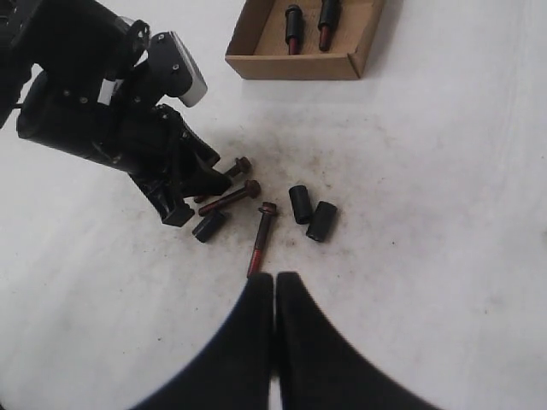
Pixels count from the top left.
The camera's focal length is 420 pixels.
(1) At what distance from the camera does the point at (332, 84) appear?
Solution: 17.6 inches
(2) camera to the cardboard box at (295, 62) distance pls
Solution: 17.3 inches
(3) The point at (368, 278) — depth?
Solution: 13.7 inches
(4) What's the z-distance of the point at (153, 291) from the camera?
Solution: 17.2 inches
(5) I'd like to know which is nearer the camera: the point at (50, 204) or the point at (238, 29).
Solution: the point at (238, 29)
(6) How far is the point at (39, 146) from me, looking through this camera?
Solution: 25.2 inches
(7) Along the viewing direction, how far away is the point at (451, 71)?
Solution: 15.5 inches
